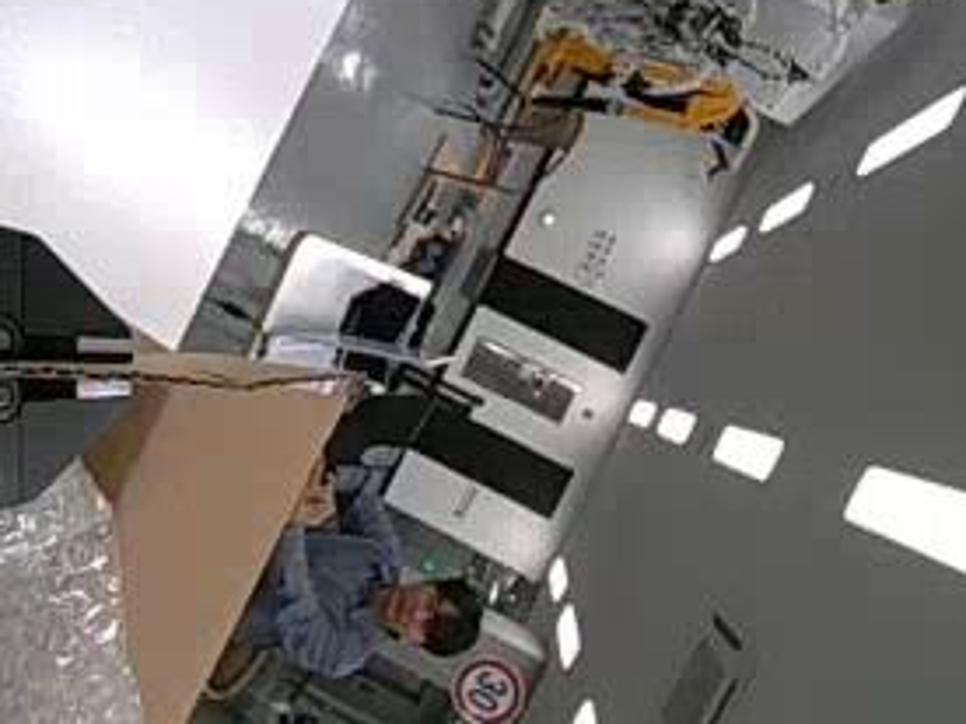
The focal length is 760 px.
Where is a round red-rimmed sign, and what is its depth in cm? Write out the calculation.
Position in the image: (488, 680)
Endpoints: (453, 692), (523, 692)
Size in the image = 523 - 453 = 70 px
True size ≈ 44.1 cm
Depth = focal length * true size / size in the image = 760 * 44.1 / 70 = 478.8 cm
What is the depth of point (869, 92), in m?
6.50
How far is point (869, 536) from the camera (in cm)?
325.3
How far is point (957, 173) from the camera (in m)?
4.17
